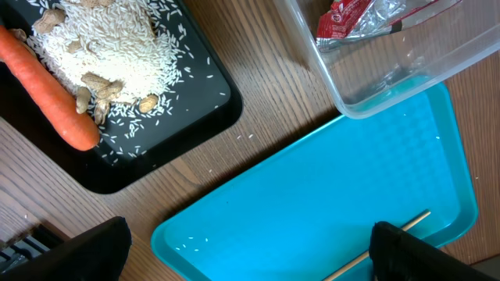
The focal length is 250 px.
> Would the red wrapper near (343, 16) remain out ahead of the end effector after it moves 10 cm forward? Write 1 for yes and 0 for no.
1
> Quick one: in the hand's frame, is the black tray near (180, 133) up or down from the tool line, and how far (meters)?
Move the gripper 0.045 m down.
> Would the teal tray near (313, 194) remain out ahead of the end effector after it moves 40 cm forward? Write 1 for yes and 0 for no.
0
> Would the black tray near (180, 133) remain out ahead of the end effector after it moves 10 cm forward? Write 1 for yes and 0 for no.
1
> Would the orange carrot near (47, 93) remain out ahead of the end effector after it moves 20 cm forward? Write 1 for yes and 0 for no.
0
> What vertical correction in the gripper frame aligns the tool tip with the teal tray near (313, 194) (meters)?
Go 0.145 m down.
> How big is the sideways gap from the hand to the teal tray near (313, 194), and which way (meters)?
Best guess: 0.086 m right.
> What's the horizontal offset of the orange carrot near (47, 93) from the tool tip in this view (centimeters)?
From here, 18.3 cm left.
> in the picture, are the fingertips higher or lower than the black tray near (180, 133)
In the picture, the fingertips appear lower than the black tray near (180, 133).
